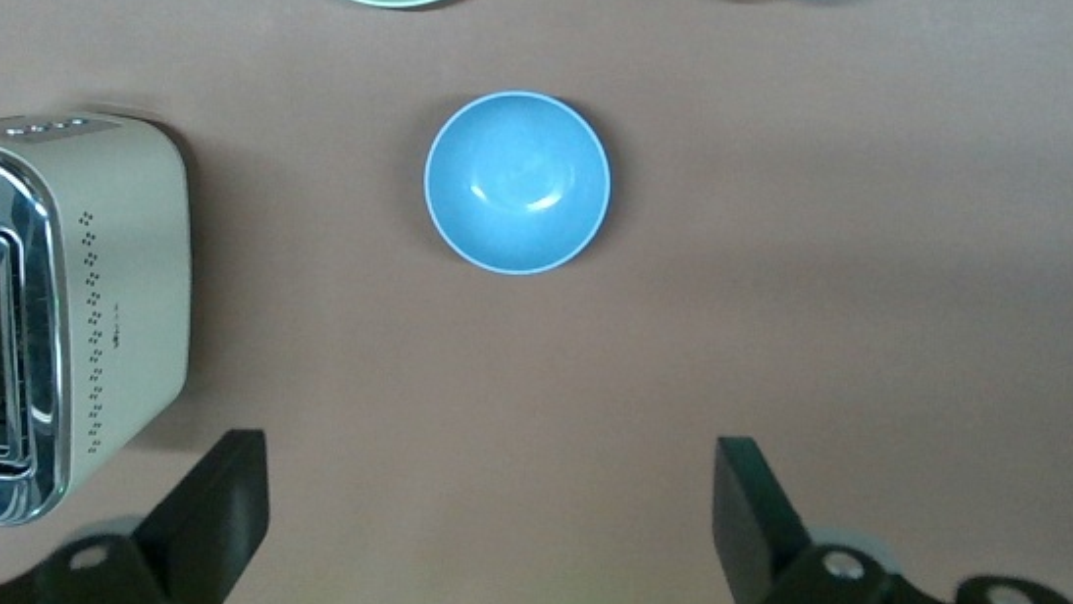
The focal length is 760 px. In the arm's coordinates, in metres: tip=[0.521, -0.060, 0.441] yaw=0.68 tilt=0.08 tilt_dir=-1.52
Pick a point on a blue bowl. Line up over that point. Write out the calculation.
Blue bowl: at (518, 181)
Spot straight below the gripper: (554, 183)
Offset right in the picture ≈ -0.028 m
Offset up in the picture ≈ 0.002 m
Picture right, in the arm's axes = (cos(yaw), sin(yaw)) = (cos(0.68), sin(0.68)) = (0.778, 0.629)
Picture up, in the arm's axes = (-sin(yaw), cos(yaw)) = (-0.629, 0.778)
Move = offset right * picture right + offset up * picture up = -0.028 * (0.778, 0.629) + 0.002 * (-0.629, 0.778) = (-0.023, -0.016) m
New position = tip + move = (0.521, -0.060) + (-0.023, -0.016) = (0.498, -0.076) m
Length of the move = sqrt((-0.023)^2 + (-0.016)^2) = 0.028 m
Already lined up (within 0.02 m)? 0.028 >= 0.02, so no
